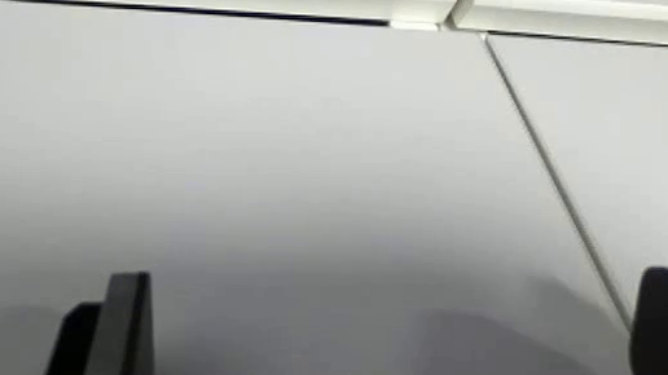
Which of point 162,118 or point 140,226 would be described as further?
point 162,118

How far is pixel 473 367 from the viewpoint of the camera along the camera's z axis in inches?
7.38

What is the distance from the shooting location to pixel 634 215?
0.24 metres

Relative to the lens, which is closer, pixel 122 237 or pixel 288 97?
pixel 122 237

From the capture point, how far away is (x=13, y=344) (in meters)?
0.17

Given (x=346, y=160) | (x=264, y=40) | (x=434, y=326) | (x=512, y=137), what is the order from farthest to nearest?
(x=264, y=40), (x=512, y=137), (x=346, y=160), (x=434, y=326)

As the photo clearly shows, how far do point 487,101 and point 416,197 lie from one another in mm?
58

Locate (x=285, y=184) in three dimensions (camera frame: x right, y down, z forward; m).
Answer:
(-0.013, -0.001, 0.228)

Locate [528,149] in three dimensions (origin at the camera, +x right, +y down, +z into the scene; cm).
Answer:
(5.3, -1.1, 25.7)

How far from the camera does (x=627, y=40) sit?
1.069 ft

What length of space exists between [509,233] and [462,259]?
0.02 meters

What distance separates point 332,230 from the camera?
0.709ft

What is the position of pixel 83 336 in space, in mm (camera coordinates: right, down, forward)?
(-40, 24, 139)

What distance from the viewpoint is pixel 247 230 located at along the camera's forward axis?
0.693ft

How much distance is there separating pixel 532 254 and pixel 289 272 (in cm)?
6.0

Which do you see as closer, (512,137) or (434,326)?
(434,326)

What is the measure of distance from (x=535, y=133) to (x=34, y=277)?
148mm

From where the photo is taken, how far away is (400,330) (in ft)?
0.63

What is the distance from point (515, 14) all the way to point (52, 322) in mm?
201

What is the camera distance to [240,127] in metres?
0.25

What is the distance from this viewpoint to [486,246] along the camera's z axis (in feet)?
0.72

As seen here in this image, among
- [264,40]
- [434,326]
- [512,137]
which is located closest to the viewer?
[434,326]
